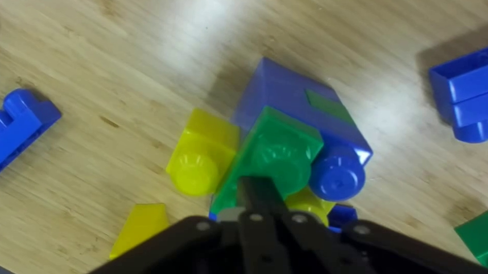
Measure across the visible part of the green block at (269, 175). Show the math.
Actual size ≈ 3.3 cm
Edge pixels: (234, 157), (300, 191)
Apparent size = √((300 - 234)² + (191 - 157)²) = 74 px
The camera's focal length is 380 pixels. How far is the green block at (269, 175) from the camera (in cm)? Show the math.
Distance = focal length · actual size / apparent size = 380 · 3.3 / 74 = 16.9 cm
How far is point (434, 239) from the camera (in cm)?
32.8
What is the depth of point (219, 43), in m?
0.29
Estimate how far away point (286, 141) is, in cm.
16.2
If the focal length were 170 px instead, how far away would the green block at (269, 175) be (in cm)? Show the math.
Distance = focal length · actual size / apparent size = 170 · 3.3 / 74 = 7.6 cm
